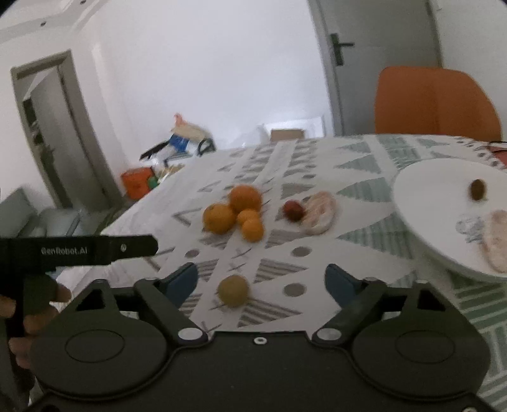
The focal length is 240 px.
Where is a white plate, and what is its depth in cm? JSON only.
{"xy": [437, 196], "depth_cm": 21.8}
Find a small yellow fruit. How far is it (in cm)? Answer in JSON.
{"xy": [233, 290], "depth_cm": 18.2}
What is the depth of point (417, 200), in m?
0.21
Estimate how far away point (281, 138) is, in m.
1.71
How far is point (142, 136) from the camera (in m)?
2.12
